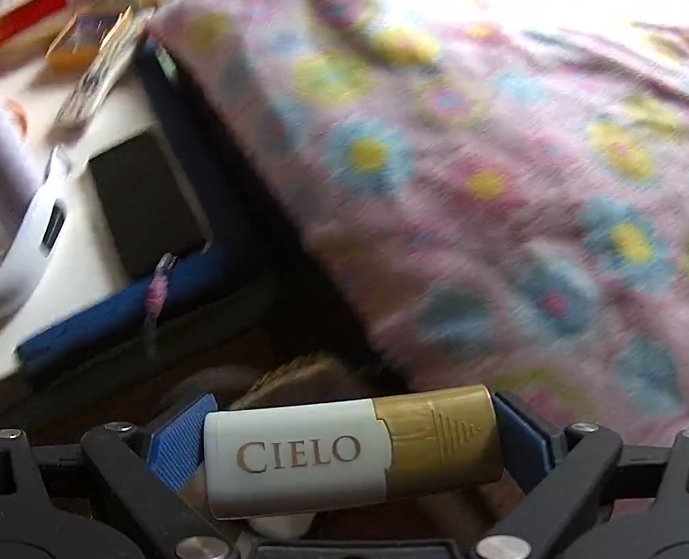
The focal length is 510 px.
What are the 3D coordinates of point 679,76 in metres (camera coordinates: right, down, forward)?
(0.307, -0.188, 0.370)

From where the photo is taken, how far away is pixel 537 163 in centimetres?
30.3

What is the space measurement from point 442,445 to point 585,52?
38.4 centimetres

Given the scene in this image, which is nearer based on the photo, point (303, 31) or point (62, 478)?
point (62, 478)

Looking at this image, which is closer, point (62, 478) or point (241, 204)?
point (62, 478)

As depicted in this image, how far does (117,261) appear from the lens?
0.389 metres

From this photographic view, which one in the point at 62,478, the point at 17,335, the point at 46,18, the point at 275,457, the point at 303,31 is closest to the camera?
the point at 62,478

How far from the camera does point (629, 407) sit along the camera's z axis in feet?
0.777

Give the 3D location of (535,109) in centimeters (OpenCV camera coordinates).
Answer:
(13.5, -12.1, 33.1)

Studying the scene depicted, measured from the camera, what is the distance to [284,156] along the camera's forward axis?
0.360 metres

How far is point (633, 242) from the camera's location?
27.6 centimetres

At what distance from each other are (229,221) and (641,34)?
446 millimetres

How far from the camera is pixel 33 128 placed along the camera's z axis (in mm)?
480

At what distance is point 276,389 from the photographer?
31.3 cm

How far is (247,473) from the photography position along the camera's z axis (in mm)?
117

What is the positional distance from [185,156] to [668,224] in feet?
1.294

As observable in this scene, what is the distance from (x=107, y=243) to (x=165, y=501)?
374 mm

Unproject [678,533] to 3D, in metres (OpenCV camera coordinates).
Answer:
(0.048, 0.036, 0.055)

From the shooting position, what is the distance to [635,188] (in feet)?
0.972

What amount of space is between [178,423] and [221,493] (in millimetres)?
20

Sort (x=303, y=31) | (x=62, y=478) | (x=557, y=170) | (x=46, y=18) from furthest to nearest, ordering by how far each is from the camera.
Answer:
1. (x=46, y=18)
2. (x=303, y=31)
3. (x=557, y=170)
4. (x=62, y=478)

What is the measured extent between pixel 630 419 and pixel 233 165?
0.363 metres

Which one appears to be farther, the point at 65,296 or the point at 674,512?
the point at 65,296
